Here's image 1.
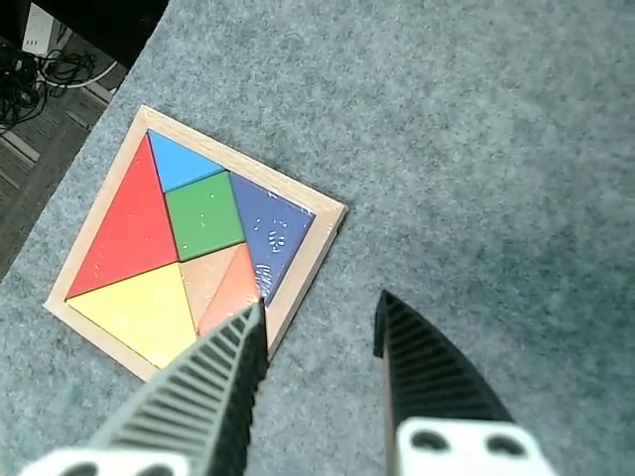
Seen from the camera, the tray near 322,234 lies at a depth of 20 cm.
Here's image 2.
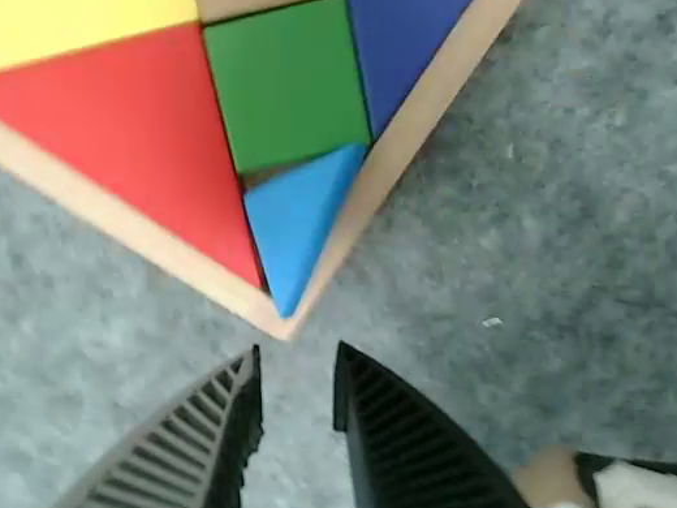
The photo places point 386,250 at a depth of 17 cm.
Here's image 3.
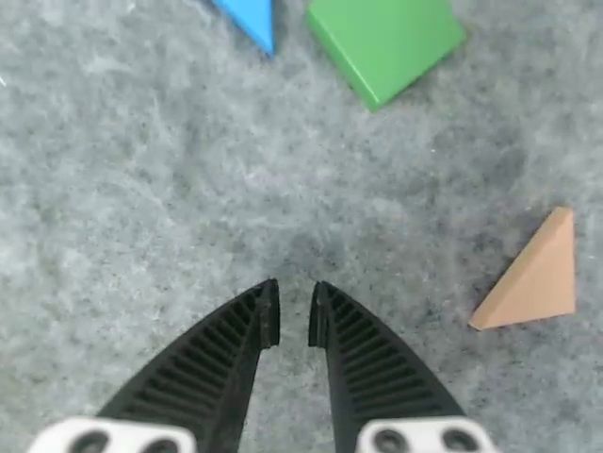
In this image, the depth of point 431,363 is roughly 14 cm.
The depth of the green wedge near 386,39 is 12 cm.
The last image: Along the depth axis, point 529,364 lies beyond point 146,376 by 6 cm.
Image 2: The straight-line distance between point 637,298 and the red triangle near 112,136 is 15 cm.
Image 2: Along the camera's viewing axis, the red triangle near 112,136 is 16 cm out.
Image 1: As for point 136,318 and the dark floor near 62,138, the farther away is the dark floor near 62,138.
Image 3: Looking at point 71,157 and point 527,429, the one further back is point 527,429.
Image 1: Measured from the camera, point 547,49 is 18 cm away.
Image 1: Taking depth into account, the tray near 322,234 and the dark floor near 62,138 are 116 cm apart.
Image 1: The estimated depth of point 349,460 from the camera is 20 cm.
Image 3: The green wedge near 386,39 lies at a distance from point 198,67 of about 6 cm.
